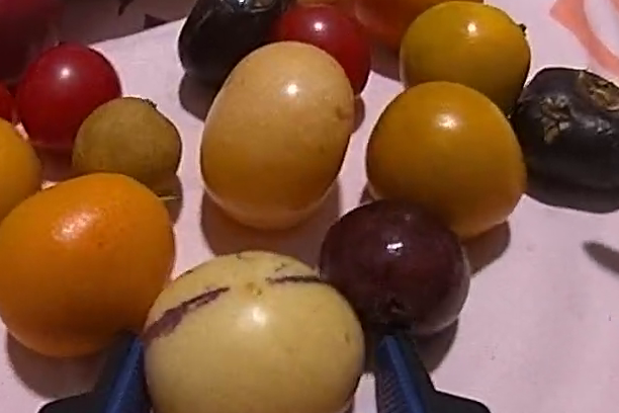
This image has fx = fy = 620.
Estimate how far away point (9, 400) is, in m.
0.120
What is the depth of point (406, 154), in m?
0.132
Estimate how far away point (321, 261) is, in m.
0.126
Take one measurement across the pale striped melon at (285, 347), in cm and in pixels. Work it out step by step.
Physical size ≈ 3.9 cm
Endpoints: (145, 372), (363, 334)
Size in pixels = √((363 − 145)² + (372 − 334)²) = 221 px
